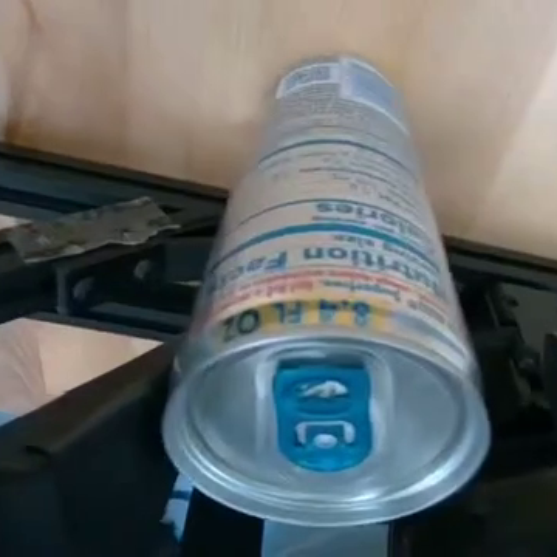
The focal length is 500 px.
**Question:** Left or right of the gripper: the silver can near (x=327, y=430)?
**Answer:** Left.

